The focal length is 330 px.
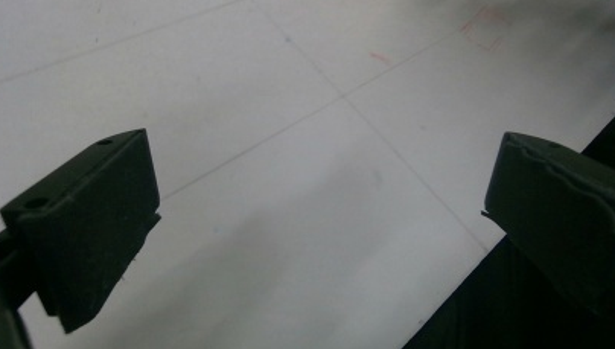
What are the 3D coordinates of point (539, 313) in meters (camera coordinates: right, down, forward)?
(0.100, 0.060, 0.144)

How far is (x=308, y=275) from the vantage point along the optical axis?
13.5cm

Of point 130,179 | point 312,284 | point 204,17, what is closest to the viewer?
point 130,179

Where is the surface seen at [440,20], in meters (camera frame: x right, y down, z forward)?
(0.092, -0.106, 0.228)

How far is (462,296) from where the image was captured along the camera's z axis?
0.143m

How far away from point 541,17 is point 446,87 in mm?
127

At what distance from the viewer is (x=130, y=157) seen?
0.235 ft

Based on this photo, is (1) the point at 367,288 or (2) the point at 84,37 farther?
(2) the point at 84,37

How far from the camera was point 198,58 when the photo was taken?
0.567 feet

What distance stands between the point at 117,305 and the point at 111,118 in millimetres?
82

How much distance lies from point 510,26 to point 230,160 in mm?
228

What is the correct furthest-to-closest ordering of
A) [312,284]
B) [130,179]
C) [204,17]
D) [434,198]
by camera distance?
[204,17] → [434,198] → [312,284] → [130,179]

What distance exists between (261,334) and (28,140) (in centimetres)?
12.5

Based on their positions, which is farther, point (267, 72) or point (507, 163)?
point (267, 72)

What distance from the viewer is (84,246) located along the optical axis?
0.196 ft

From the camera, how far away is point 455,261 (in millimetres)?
151

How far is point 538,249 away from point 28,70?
20.7 centimetres

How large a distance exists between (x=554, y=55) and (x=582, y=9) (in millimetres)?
75

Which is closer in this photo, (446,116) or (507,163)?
(507,163)

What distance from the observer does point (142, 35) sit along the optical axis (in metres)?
0.172

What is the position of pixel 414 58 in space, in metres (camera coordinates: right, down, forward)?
(0.067, -0.072, 0.206)

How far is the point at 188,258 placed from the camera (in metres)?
0.128

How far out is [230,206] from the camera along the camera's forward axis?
14.1 centimetres
